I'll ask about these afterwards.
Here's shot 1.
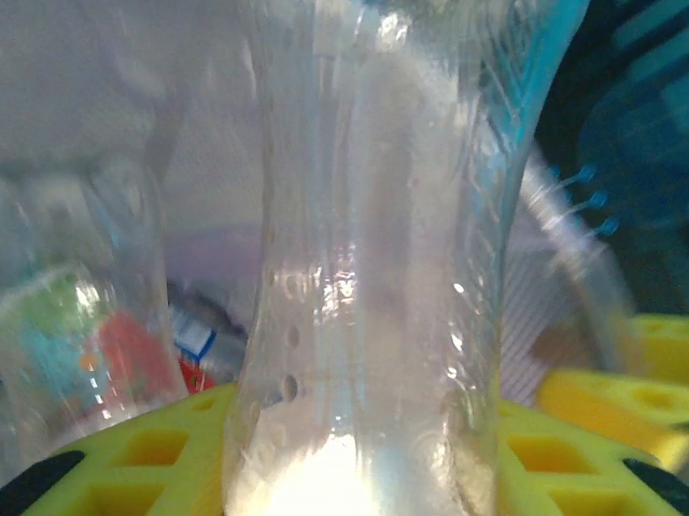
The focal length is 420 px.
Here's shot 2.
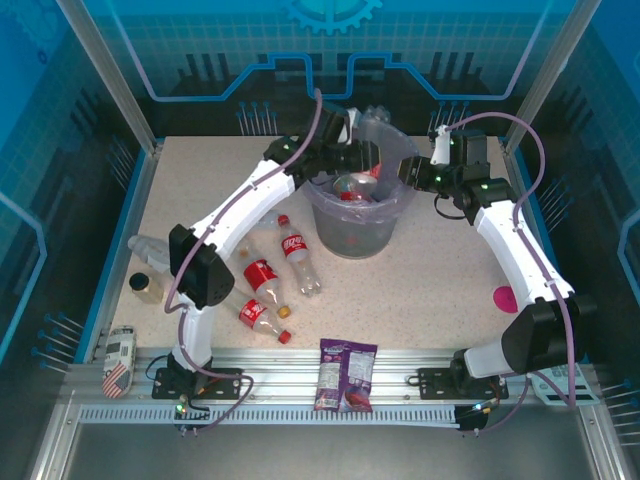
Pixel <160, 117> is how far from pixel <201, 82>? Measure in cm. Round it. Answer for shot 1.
3 cm
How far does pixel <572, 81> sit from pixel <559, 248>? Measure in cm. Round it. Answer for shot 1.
47 cm
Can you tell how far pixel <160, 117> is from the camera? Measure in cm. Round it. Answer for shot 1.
18 cm
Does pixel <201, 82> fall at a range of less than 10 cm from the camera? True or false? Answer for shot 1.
false
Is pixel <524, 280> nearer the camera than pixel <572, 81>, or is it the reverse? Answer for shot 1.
pixel <524, 280>
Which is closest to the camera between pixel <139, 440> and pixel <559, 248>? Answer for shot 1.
pixel <139, 440>
